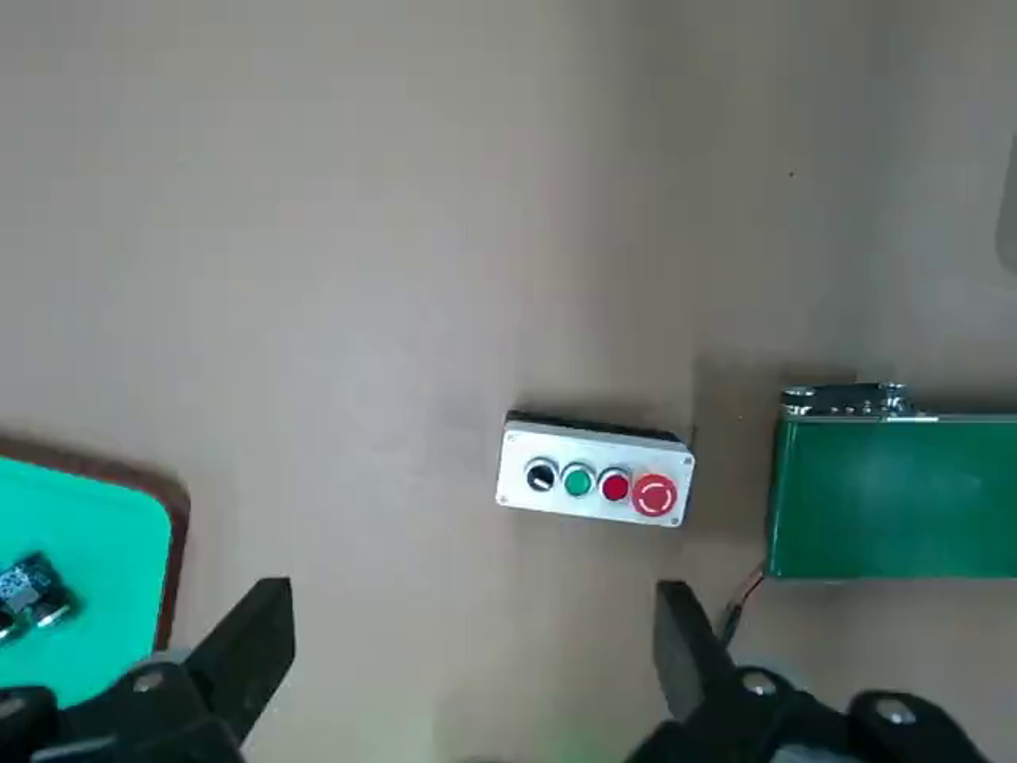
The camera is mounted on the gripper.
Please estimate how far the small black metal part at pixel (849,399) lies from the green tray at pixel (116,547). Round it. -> 0.73 m
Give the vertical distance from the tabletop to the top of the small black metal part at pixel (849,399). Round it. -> 0.06 m
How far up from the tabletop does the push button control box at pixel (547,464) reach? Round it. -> 0.08 m
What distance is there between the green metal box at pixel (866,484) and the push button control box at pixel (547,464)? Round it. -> 0.29 m
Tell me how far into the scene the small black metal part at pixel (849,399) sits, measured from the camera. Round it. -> 0.56 m
